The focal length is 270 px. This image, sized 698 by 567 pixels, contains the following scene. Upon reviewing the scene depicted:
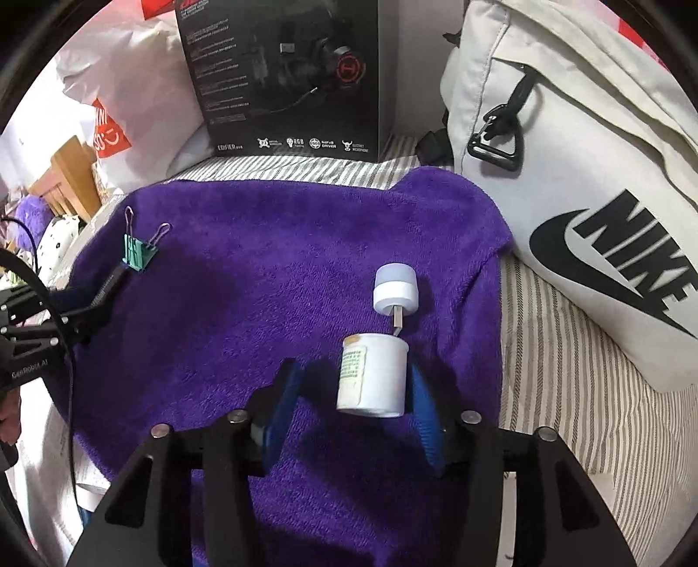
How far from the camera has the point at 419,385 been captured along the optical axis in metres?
0.097

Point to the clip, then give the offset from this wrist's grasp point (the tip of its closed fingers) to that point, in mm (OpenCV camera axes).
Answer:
(138, 253), offset (-181, -72, 39)

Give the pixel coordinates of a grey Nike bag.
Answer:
(579, 175)

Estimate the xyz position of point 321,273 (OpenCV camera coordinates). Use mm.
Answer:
(-20, -14, 162)

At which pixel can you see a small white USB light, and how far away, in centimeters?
[394, 292], 12.8 centimeters

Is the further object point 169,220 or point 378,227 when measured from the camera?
point 169,220

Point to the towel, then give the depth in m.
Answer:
(262, 271), 0.166 m

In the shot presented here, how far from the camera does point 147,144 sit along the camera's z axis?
205 mm

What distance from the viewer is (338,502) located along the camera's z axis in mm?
94

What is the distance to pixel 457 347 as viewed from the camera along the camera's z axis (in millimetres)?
122

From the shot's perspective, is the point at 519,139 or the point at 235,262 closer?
the point at 519,139

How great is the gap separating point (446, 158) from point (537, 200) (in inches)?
5.43

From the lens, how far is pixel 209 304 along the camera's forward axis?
15.4cm

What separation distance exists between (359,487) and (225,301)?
5.13 inches

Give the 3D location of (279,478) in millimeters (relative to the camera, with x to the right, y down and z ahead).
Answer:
(-35, 85, 101)

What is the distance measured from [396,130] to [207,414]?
0.340m

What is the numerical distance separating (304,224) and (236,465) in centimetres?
15.0

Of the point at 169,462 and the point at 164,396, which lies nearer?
the point at 169,462

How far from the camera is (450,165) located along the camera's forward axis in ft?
0.768

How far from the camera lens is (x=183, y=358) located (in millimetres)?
135

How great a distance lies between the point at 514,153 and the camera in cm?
11.4

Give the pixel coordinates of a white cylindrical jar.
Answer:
[370,375]
